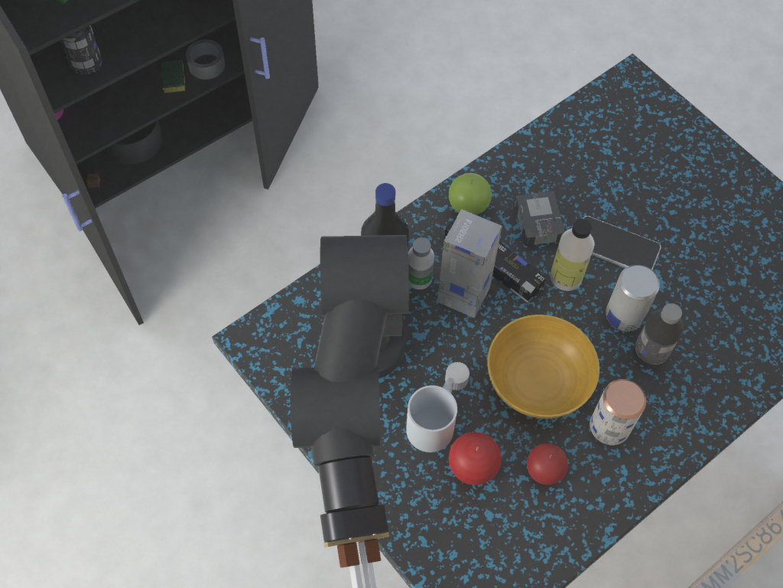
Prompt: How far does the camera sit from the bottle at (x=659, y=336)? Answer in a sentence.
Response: The bottle at (x=659, y=336) appears at a camera distance of 1.68 metres.

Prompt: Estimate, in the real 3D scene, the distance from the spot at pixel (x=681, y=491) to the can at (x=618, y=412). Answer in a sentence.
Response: The estimated distance from the can at (x=618, y=412) to the spot at pixel (x=681, y=491) is 1.06 metres.

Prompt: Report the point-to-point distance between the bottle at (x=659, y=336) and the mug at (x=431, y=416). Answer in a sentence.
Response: The actual distance between the bottle at (x=659, y=336) and the mug at (x=431, y=416) is close to 0.39 metres.

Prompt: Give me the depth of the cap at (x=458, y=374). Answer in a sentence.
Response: The depth of the cap at (x=458, y=374) is 1.73 metres.

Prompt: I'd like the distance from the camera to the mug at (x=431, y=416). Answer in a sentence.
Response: In camera coordinates, the mug at (x=431, y=416) has a depth of 1.72 metres.

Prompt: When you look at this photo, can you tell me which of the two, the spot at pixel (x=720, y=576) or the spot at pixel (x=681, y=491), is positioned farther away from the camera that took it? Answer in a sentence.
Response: Of the pair the spot at pixel (x=720, y=576) and the spot at pixel (x=681, y=491), the one farther out is the spot at pixel (x=681, y=491).

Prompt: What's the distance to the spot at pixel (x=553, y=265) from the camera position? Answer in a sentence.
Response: The estimated depth of the spot at pixel (x=553, y=265) from the camera is 1.82 metres.

